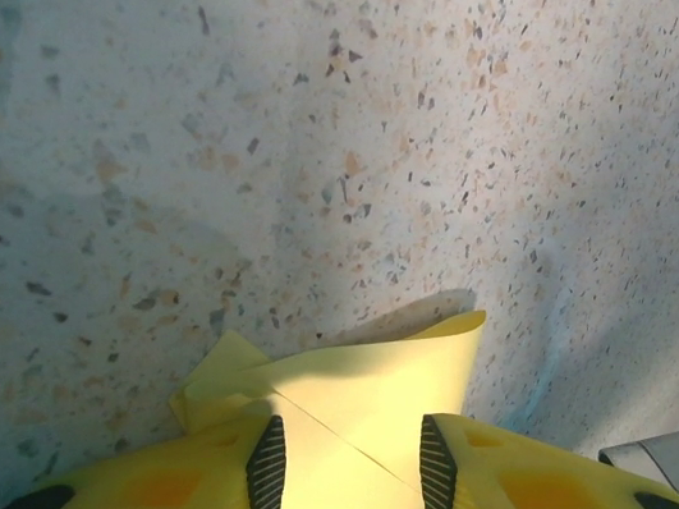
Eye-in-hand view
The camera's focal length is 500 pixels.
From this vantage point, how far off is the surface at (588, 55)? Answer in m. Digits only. 0.129
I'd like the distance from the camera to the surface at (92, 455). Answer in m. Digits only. 0.071
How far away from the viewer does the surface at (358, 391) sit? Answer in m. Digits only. 0.105
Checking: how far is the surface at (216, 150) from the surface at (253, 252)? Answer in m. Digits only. 0.017
